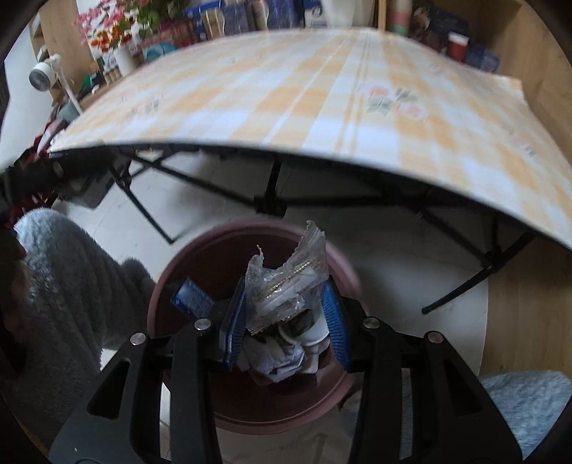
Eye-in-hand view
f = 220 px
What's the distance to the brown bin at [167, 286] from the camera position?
9.8 inches.
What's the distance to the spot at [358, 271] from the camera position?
22.9 inches.
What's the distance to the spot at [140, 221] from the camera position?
29.7 inches.
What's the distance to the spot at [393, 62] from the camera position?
8.9 inches.
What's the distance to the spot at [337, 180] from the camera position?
29.1 inches.
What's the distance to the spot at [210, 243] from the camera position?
11.0 inches.
